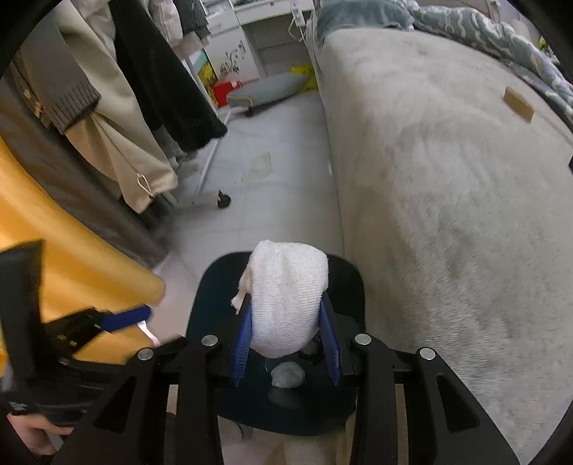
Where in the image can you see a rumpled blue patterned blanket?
(501, 32)

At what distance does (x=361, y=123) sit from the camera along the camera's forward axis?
0.704 feet

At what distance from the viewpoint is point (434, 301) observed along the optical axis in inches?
3.66

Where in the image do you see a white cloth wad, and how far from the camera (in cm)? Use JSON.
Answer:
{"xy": [286, 297], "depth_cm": 10.5}

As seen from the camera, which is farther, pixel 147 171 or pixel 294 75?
pixel 294 75

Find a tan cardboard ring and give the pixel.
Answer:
(519,102)

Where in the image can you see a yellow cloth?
[53,233]

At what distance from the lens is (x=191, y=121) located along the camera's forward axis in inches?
15.84

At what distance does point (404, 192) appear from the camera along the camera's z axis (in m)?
0.133

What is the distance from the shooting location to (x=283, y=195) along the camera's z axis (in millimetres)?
705

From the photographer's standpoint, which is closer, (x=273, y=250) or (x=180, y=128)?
(x=273, y=250)

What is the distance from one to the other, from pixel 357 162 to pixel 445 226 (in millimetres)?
151

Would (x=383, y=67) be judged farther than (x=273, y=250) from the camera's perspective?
Yes

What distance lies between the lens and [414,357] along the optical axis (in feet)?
0.203

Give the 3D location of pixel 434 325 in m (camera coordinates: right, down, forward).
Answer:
(0.076, 0.043, 0.088)

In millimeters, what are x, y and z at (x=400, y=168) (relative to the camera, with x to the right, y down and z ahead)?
(85, -54, 142)

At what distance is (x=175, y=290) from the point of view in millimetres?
629

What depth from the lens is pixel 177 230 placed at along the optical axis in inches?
29.51

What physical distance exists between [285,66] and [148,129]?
1.465 meters

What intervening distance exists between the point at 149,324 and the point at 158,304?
7.9cm

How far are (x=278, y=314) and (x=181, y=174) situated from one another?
99.3 centimetres
